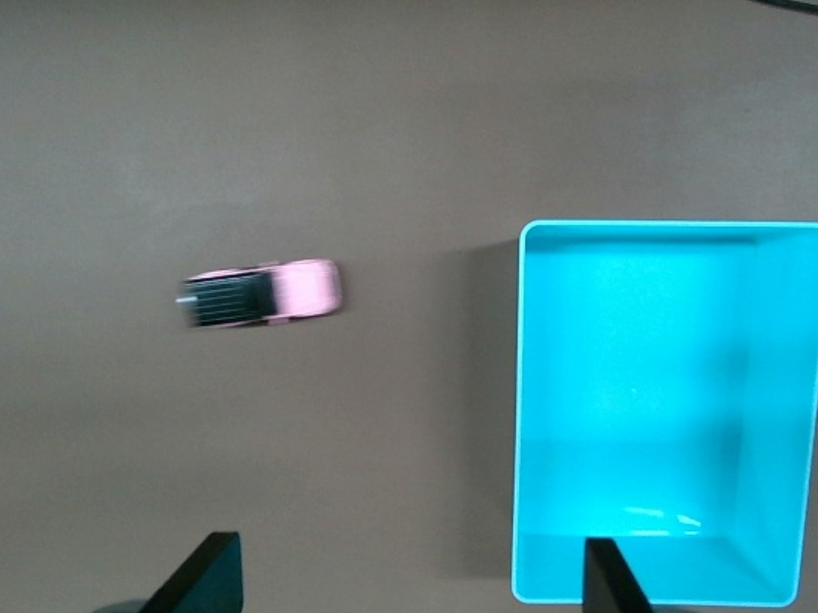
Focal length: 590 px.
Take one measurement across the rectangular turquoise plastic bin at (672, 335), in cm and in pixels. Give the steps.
Real size ≈ 25.1 cm
Opposite edges: (517, 409), (816, 416)
Apparent size = sqrt((816 - 517)^2 + (416 - 409)^2) = 299 px
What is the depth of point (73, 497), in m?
0.598
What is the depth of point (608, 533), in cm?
58.5
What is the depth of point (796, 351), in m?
0.482
